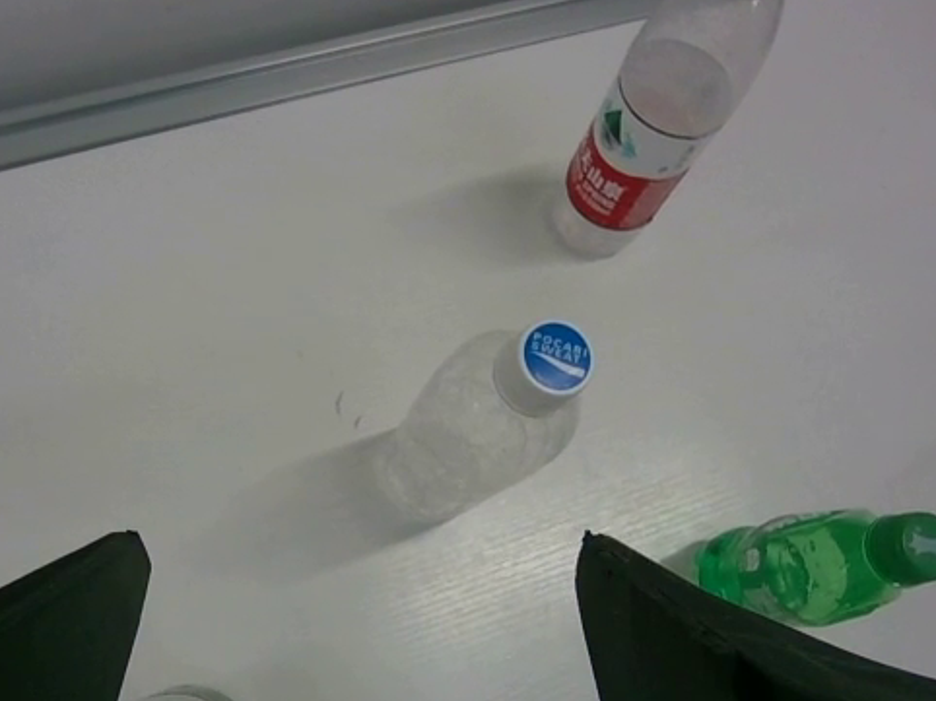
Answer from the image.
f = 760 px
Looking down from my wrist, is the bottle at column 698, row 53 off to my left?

No.

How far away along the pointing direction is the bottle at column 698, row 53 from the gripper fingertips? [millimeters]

292 millimeters.

